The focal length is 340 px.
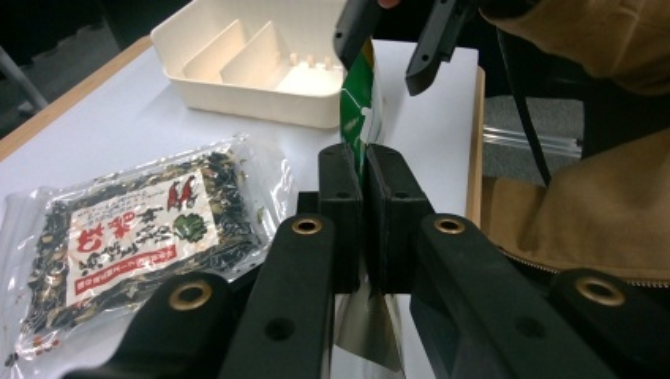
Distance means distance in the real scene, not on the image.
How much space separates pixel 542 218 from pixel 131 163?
0.430 m

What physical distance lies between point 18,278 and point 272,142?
0.247 metres

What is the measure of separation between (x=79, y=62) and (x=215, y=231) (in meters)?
2.262

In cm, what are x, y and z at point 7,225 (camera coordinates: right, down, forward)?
(-29.7, 3.2, 30.9)

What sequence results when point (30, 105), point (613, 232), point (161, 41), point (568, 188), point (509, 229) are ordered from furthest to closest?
point (30, 105) → point (161, 41) → point (509, 229) → point (568, 188) → point (613, 232)

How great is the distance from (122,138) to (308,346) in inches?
17.41

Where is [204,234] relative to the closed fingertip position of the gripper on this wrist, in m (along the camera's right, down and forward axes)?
(-0.113, 0.042, 0.177)

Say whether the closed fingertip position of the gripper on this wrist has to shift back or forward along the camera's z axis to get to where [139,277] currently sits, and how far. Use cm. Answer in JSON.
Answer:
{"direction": "forward", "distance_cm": 15.4}

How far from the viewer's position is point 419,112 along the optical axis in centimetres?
40.3

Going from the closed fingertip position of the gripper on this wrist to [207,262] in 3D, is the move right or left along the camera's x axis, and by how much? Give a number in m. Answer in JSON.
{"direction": "left", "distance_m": 0.103}

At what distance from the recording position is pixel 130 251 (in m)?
0.279

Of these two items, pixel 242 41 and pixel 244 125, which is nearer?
pixel 244 125

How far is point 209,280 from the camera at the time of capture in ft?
0.206

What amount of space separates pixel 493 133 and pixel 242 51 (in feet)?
4.043

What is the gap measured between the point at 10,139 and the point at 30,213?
19.1 centimetres

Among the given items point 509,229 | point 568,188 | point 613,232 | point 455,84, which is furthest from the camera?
point 455,84

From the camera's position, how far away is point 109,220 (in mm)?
304

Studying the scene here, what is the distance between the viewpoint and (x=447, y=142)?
367mm

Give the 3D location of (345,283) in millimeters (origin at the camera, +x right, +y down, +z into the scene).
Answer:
(3, 23, 85)

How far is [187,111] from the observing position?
1.414 feet

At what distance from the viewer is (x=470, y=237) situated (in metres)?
0.072

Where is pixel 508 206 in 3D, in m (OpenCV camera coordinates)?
(0.190, 0.018, 0.375)

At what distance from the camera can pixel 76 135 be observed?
0.415 metres

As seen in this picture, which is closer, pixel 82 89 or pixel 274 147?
pixel 274 147

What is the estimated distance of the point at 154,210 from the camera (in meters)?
0.306

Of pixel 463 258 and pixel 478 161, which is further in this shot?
pixel 478 161

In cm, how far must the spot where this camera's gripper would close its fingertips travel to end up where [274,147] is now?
28.0
